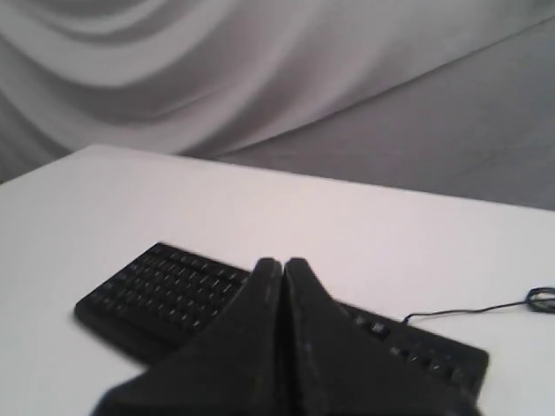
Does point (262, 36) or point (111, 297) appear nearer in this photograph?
point (111, 297)

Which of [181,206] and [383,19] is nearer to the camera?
[181,206]

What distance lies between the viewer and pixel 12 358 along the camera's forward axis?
481mm

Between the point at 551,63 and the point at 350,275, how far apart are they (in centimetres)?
66.4

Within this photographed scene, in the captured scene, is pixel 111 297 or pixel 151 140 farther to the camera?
pixel 151 140

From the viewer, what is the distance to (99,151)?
1.070 metres

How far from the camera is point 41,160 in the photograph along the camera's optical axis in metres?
1.456

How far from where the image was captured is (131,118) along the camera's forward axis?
127.7cm

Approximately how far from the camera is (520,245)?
0.527 meters

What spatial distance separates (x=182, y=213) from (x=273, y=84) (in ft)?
1.713

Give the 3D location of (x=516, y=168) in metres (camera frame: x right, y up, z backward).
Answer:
(0.533, 0.088, -0.976)

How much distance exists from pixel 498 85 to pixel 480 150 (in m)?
0.151

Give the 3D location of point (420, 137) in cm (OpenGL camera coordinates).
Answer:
(34.7, 17.1, -105.5)

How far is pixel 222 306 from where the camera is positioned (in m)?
0.474

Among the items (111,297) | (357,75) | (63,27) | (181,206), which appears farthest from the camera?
(63,27)

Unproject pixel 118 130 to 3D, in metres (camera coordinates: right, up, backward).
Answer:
(-0.483, 0.238, -1.318)

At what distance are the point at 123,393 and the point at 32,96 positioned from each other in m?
1.521

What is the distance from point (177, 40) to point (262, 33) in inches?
8.51

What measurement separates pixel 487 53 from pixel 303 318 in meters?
0.981

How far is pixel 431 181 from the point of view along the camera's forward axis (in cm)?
109.5

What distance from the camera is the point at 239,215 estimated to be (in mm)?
688

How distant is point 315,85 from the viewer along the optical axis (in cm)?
109.1

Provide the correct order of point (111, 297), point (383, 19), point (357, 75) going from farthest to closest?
point (357, 75) → point (383, 19) → point (111, 297)
